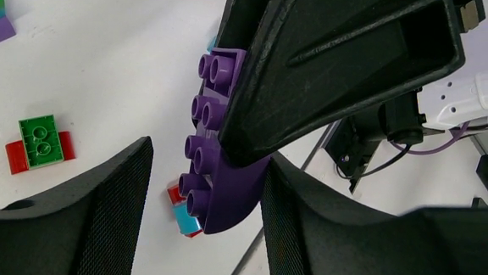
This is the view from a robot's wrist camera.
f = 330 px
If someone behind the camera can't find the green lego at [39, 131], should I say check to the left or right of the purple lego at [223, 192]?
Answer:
Left
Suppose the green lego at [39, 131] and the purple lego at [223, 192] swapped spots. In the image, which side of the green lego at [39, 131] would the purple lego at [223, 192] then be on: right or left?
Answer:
Left
